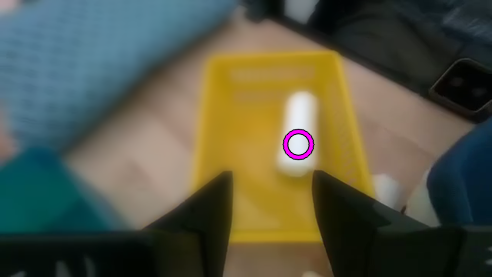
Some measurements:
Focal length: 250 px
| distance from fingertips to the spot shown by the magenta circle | 10 cm. |
